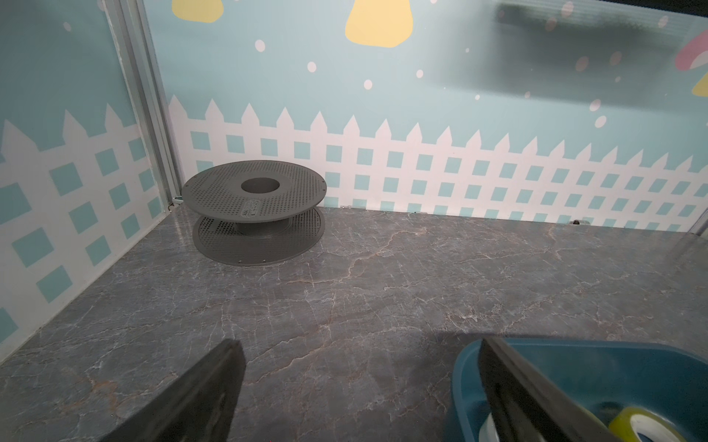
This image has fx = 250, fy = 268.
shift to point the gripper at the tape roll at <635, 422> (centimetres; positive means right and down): [23.4, 15.2]
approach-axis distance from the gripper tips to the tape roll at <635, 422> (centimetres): 4.8
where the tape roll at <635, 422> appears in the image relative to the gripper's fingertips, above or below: below
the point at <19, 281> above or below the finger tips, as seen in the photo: above
